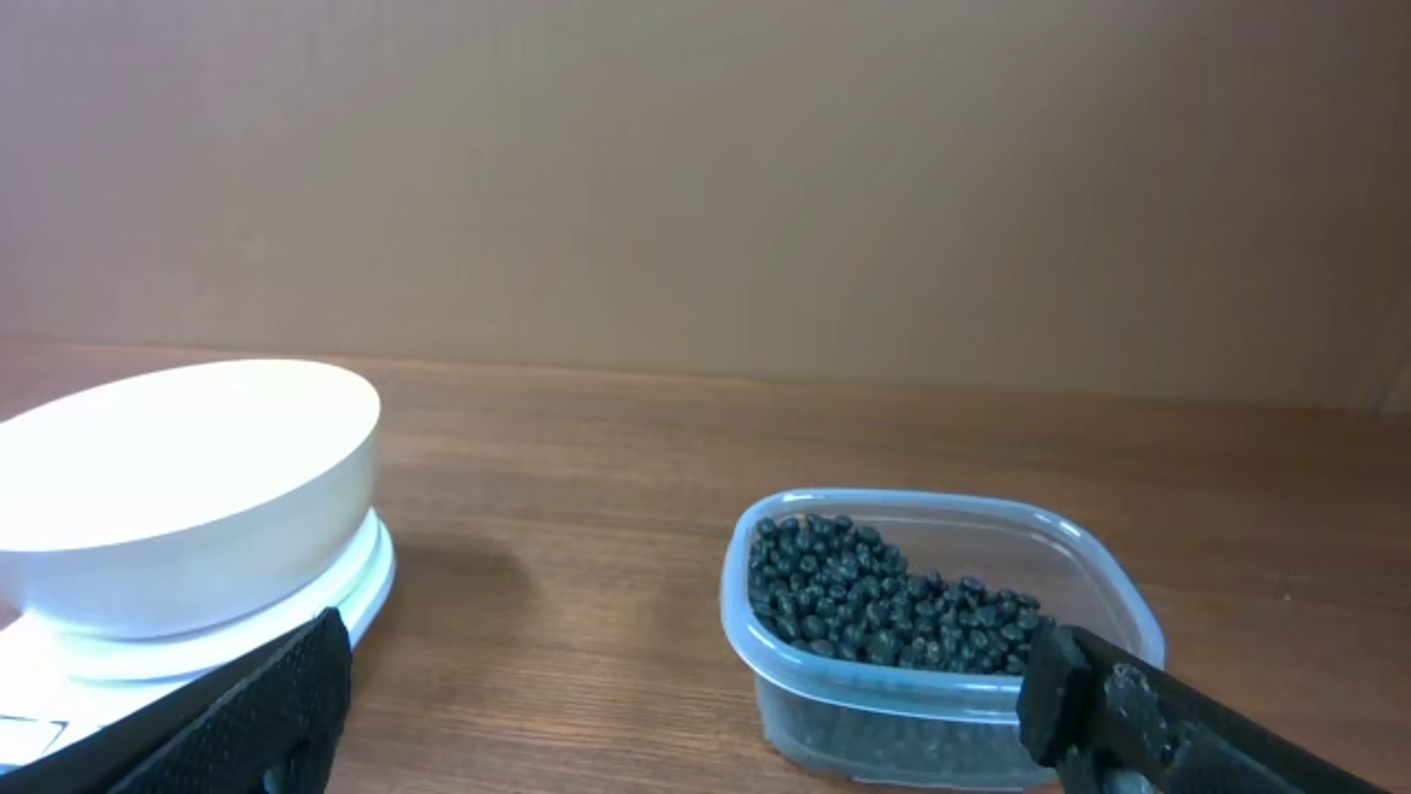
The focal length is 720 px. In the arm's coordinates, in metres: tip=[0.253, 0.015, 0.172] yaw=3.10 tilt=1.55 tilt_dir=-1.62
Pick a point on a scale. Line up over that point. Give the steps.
Scale: at (76, 680)
Where the gripper would land: below the picture
Gap right in the picture ≈ -0.250 m
Gap up in the picture ≈ 0.139 m
Picture right, in the arm's axes = (cos(yaw), sin(yaw)) = (cos(3.10), sin(3.10)) = (-0.999, 0.042)
Picture up, in the arm's axes = (-sin(yaw), cos(yaw)) = (-0.042, -0.999)
Move = gap right × picture right + gap up × picture up = -0.250 × (-0.999, 0.042) + 0.139 × (-0.042, -0.999) = (0.244, -0.149) m
New position = tip + move = (0.253, 0.015) + (0.244, -0.149) = (0.497, -0.134) m
Distance to move = √(0.244² + (-0.149)²) = 0.286 m
Lined up already (within 0.02 m)? 0.286 ≥ 0.02, so no
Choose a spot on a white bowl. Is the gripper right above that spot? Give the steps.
White bowl: at (188, 473)
Where the gripper would land: below the picture
Gap right in the picture ≈ -0.268 m
Gap up in the picture ≈ 0.248 m
Picture right, in the arm's axes = (cos(yaw), sin(yaw)) = (cos(3.10), sin(3.10)) = (-0.999, 0.042)
Picture up, in the arm's axes = (-sin(yaw), cos(yaw)) = (-0.042, -0.999)
Move = gap right × picture right + gap up × picture up = -0.268 × (-0.999, 0.042) + 0.248 × (-0.042, -0.999) = (0.257, -0.259) m
New position = tip + move = (0.253, 0.015) + (0.257, -0.259) = (0.510, -0.244) m
Distance to move = √(0.257² + (-0.259)²) = 0.365 m
Lined up (within 0.02 m)? 0.365 ≥ 0.02, so no
